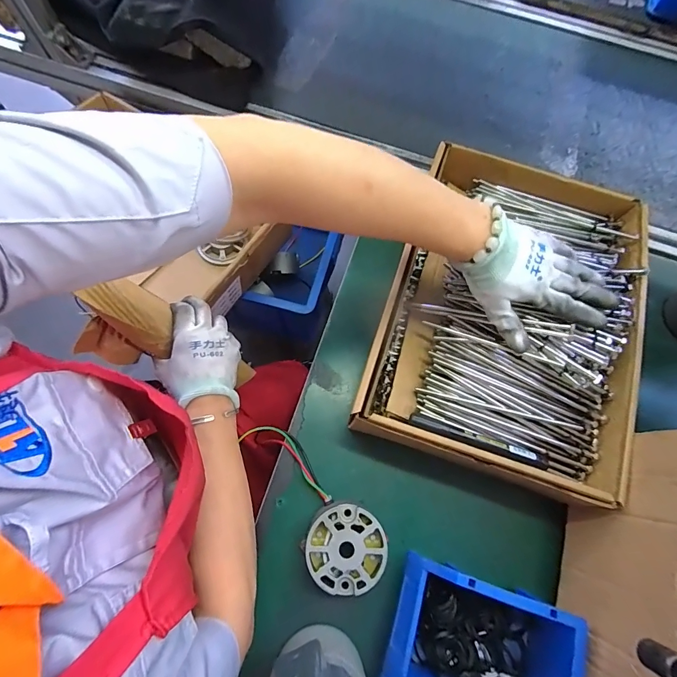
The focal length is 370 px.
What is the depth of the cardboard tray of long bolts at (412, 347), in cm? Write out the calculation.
Endpoints: (570, 178), (478, 472)
True size ≈ 35.0 cm
Size in pixels = √((570 - 478)² + (472 - 178)²) = 308 px
Distance = focal length · true size / size in pixels = 370 · 35.0 / 308 = 42.0 cm
